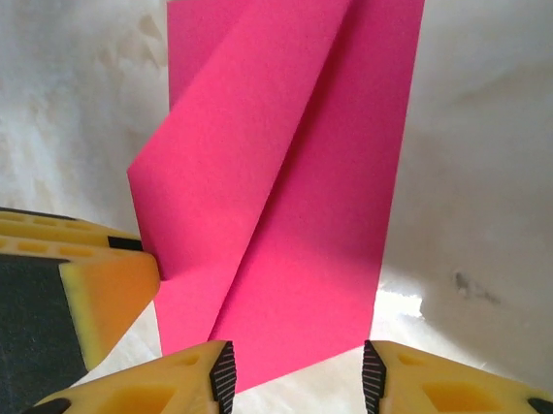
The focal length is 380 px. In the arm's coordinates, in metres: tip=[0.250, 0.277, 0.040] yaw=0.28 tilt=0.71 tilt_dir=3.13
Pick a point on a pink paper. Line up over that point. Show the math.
Pink paper: pixel (203, 176)
Where the gripper would land: (359, 312)
Offset right in the image ~ -0.057 m
Offset up in the image ~ 0.037 m
Image right, in the arm's axes = (cos(yaw), sin(yaw)) = (cos(0.28), sin(0.28)) = (0.961, 0.276)
Image up, in the arm's axes = (-sin(yaw), cos(yaw)) = (-0.276, 0.961)
Move = offset right * image right + offset up * image up = -0.057 * (0.961, 0.276) + 0.037 * (-0.276, 0.961) = (-0.065, 0.020) m
Target = tip + move = (0.250, 0.277) + (-0.065, 0.020) = (0.185, 0.297) m
Length of the move = sqrt((-0.065)**2 + 0.020**2) = 0.068 m
Already lined up (within 0.02 m)? 0.068 >= 0.02, so no
